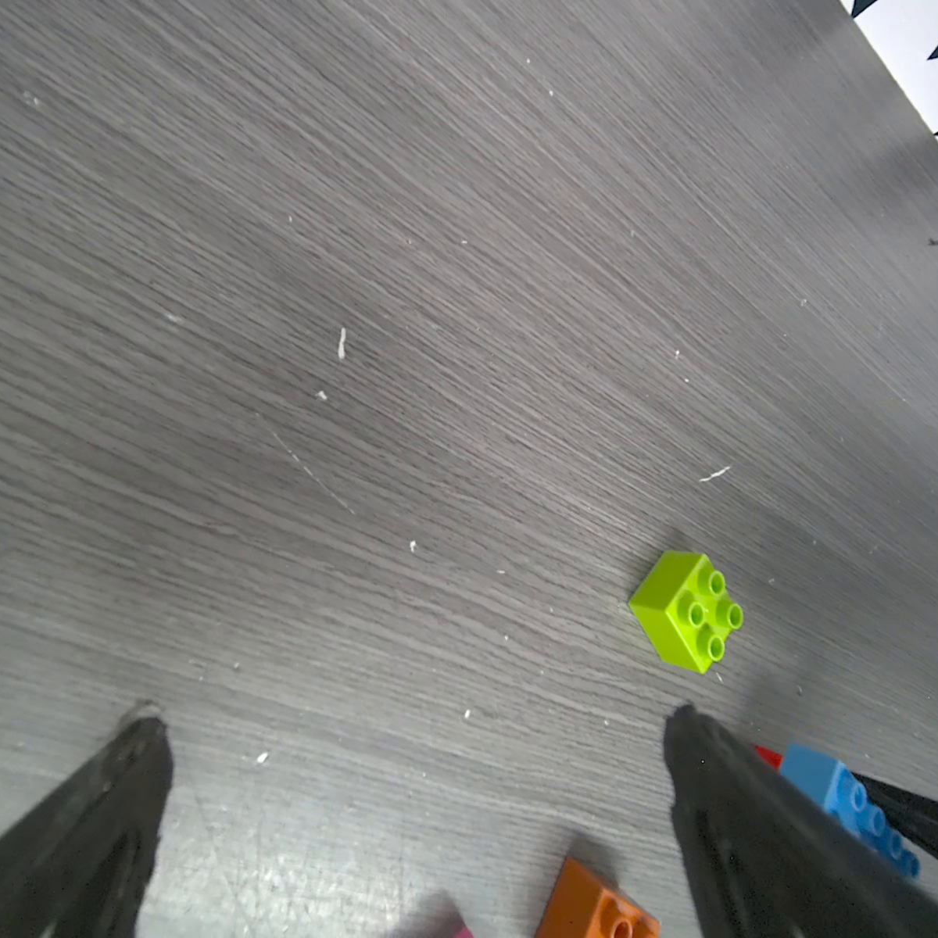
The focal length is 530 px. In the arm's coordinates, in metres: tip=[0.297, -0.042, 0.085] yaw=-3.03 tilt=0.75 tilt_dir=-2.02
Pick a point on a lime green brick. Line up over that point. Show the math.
Lime green brick: at (688, 613)
Spot straight below the gripper: (308, 665)
Gap right in the picture ≈ 0.137 m
Gap up in the picture ≈ 0.009 m
Picture right, in the arm's axes = (cos(yaw), sin(yaw)) = (cos(-3.03), sin(-3.03)) = (-0.994, -0.111)
Picture up, in the arm's axes = (-sin(yaw), cos(yaw)) = (0.111, -0.994)
Move = gap right × picture right + gap up × picture up = 0.137 × (-0.994, -0.111) + 0.009 × (0.111, -0.994) = (-0.135, -0.024) m
Target = tip + move = (0.297, -0.042) + (-0.135, -0.024) = (0.162, -0.066) m
Distance to move = √((-0.135)² + (-0.024)²) = 0.137 m
Lined up to begin with (within 0.02 m)? 0.137 ≥ 0.02, so no
